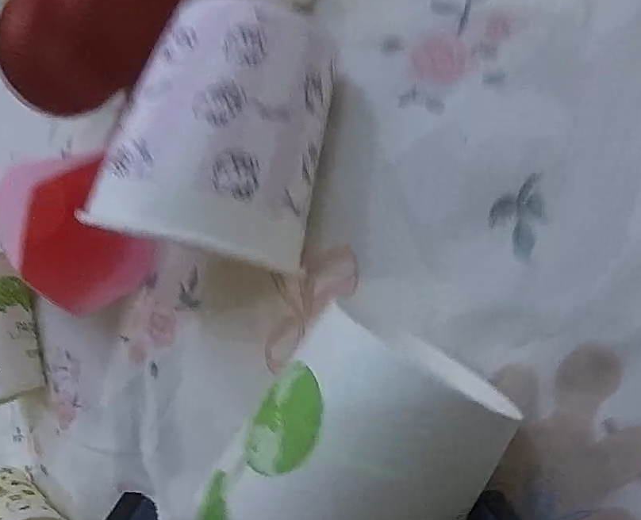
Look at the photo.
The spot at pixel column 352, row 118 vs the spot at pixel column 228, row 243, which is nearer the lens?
The spot at pixel column 228, row 243 is in front.
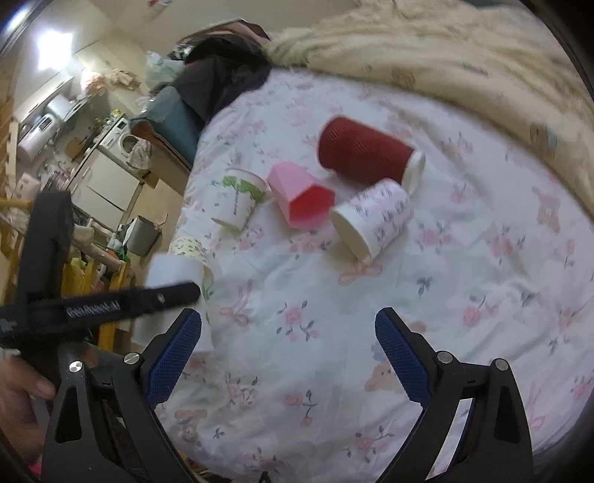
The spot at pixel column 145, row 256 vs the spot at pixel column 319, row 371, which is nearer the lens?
The spot at pixel column 319, row 371 is in front.
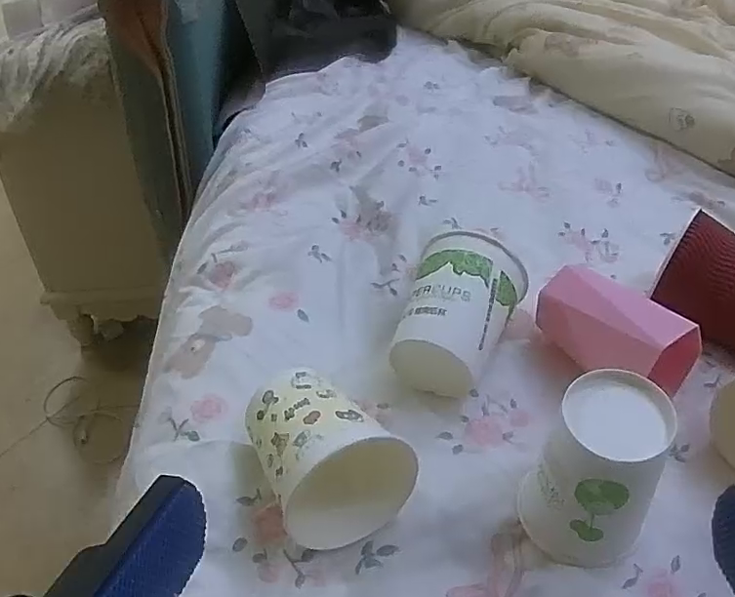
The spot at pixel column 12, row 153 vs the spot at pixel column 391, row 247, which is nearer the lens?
The spot at pixel column 391, row 247 is in front.
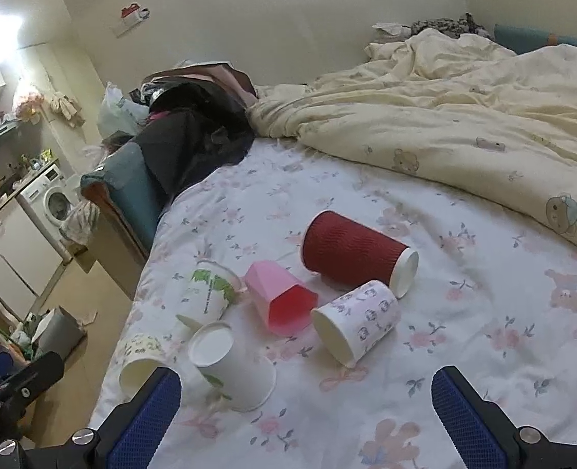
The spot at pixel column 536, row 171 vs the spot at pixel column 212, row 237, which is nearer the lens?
The spot at pixel column 536, row 171 is in front.
